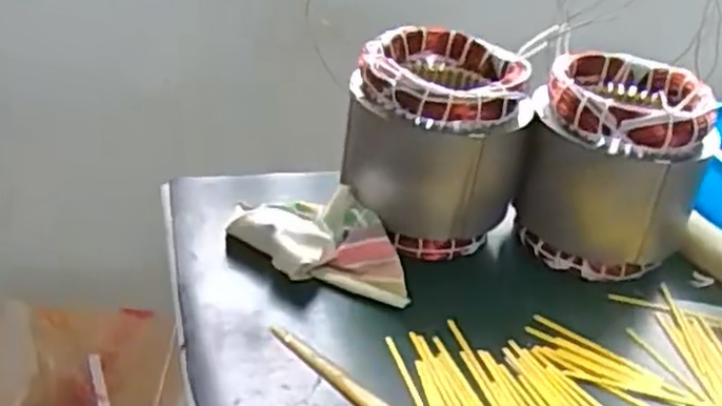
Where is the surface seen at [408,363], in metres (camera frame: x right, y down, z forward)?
(0.035, 0.118, 0.573)

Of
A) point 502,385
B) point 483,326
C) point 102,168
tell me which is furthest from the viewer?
point 102,168

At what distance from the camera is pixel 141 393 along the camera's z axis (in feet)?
3.420

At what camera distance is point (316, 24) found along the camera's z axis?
1394 millimetres

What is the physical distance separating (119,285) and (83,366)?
354mm

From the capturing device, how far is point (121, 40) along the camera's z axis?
5.015 feet

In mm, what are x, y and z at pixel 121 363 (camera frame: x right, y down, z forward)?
(-328, 220, 1082)

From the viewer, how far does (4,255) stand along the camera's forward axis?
4.704 feet

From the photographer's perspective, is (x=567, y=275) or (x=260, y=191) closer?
(x=567, y=275)

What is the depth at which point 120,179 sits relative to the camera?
1.383 m

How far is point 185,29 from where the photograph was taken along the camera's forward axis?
1466mm

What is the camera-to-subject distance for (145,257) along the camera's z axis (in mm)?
1405

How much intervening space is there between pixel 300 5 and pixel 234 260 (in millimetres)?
797

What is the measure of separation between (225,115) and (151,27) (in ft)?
0.742

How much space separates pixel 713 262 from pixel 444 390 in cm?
30.6

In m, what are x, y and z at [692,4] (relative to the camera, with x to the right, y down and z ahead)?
(0.592, -0.355, 1.389)

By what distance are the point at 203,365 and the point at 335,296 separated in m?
0.123

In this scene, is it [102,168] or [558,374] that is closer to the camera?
[558,374]

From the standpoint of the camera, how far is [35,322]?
3.625ft

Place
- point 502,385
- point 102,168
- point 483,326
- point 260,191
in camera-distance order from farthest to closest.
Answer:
1. point 102,168
2. point 260,191
3. point 483,326
4. point 502,385

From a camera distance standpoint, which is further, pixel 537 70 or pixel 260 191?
pixel 260 191

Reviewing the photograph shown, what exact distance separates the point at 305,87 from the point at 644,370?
1.039 metres

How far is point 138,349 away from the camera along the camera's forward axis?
3.559 feet
